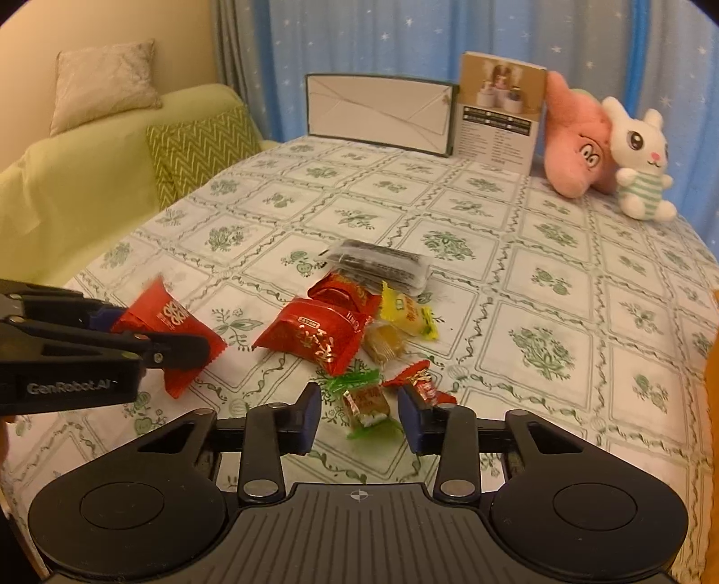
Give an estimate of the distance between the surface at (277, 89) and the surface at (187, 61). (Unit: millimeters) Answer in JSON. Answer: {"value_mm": 485}
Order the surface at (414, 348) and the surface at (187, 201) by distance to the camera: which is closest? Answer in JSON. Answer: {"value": "surface at (414, 348)"}
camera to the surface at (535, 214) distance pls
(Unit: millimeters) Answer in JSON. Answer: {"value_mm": 348}
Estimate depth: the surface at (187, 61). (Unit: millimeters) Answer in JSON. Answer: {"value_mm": 1031}
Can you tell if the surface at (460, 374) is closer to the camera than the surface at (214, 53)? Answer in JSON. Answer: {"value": true}
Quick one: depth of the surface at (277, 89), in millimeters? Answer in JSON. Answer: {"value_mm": 1102}
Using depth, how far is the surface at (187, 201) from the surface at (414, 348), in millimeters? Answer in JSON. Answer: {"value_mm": 351}
